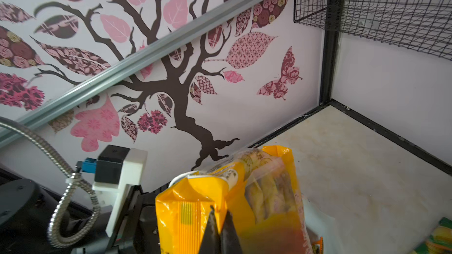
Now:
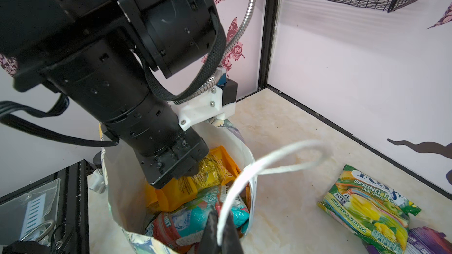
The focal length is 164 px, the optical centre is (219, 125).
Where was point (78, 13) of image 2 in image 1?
moved
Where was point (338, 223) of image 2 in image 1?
out of view
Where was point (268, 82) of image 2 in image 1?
[332, 97]
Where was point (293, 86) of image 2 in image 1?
[365, 105]
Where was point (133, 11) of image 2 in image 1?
moved
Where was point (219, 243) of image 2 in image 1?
on the gripper
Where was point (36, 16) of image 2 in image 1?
moved
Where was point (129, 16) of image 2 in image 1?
moved
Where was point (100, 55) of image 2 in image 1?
moved
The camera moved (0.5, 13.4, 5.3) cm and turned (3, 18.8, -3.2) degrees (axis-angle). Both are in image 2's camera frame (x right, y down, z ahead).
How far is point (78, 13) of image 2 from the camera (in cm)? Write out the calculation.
In image 1: it moved, so can't triangulate
Depth ≈ 8.9 cm
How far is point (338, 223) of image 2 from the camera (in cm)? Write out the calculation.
In image 1: out of view, so can't triangulate
Depth ≈ 34.3 cm
